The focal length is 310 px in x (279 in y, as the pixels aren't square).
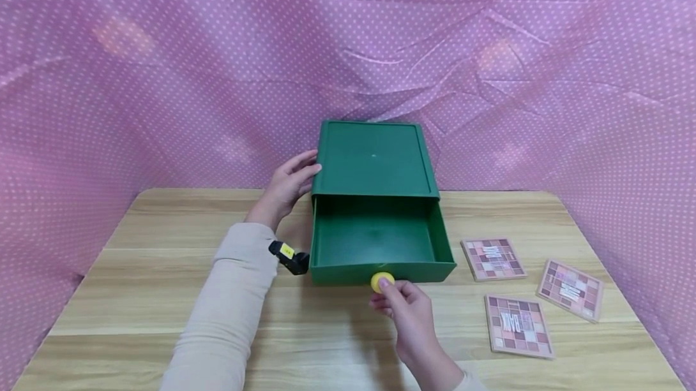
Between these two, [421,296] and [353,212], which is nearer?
[421,296]

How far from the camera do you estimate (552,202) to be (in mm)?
713

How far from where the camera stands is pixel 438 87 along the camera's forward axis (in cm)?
55.7

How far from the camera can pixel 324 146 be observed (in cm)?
51.1

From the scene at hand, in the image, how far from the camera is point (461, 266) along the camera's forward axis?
59.8cm

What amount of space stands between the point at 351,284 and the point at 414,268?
21.6 cm

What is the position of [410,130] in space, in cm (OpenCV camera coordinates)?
(11.4, -13.0, 55.4)

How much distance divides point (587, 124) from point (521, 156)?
0.14 meters

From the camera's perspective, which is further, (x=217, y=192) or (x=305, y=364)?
(x=217, y=192)

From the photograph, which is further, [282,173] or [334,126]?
[334,126]

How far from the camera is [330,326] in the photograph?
20.28 inches

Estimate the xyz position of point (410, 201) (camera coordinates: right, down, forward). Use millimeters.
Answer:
(100, 11, 481)

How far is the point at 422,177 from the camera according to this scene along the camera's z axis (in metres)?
0.47

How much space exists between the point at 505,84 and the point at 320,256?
0.47 metres

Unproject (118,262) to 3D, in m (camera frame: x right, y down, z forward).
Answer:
(-0.426, 0.139, 0.600)

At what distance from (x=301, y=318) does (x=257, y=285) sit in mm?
215

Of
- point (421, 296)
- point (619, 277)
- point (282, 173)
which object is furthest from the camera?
point (619, 277)

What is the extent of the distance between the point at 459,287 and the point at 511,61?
0.46 metres

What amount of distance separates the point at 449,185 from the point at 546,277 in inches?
12.01

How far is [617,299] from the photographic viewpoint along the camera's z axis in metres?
0.54

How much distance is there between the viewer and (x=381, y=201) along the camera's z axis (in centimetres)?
48.9

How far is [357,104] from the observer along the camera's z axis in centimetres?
56.8

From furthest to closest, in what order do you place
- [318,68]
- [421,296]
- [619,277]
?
1. [619,277]
2. [318,68]
3. [421,296]
